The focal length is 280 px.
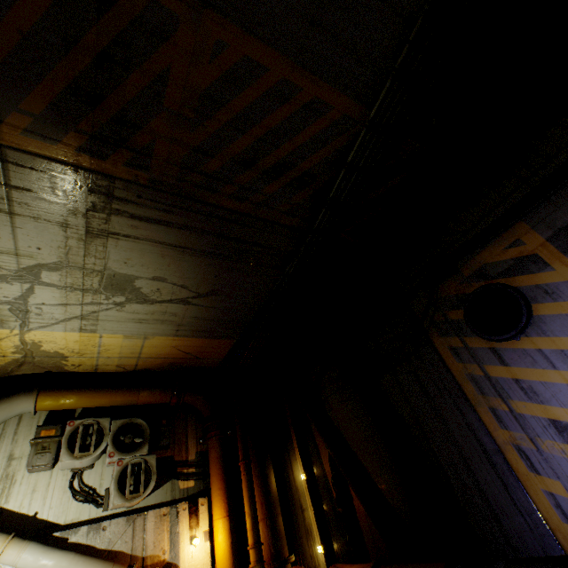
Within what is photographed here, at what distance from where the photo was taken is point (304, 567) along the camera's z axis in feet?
17.4

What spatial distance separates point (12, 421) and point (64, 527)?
8.09 ft

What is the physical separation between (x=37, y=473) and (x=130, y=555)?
2.50 meters

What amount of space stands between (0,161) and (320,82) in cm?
389

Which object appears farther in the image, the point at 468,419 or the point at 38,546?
the point at 38,546

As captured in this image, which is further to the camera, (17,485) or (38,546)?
(17,485)

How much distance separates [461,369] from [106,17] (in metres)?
6.02

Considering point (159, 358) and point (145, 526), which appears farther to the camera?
point (159, 358)

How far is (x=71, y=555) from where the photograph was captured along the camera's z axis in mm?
4949

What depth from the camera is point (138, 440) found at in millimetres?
6562

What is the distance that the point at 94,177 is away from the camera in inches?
144

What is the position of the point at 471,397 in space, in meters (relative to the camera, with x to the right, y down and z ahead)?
(2.76, 1.66, 4.17)

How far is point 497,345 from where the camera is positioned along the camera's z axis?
399cm

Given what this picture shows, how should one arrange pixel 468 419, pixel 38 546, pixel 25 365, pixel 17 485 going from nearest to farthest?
pixel 468 419
pixel 38 546
pixel 17 485
pixel 25 365

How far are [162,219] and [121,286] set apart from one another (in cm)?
173

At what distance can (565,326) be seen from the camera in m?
3.42

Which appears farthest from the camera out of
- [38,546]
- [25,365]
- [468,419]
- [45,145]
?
[25,365]

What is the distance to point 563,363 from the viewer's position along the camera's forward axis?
3.39 metres

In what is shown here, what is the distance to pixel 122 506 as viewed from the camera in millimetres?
5941

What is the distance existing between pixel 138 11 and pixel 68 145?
1.64 metres

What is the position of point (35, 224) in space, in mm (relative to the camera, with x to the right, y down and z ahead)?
(-3453, -834, 3953)

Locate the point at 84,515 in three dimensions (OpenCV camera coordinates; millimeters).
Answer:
(-4031, 4678, 5746)

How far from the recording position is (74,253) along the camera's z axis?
4.45 metres
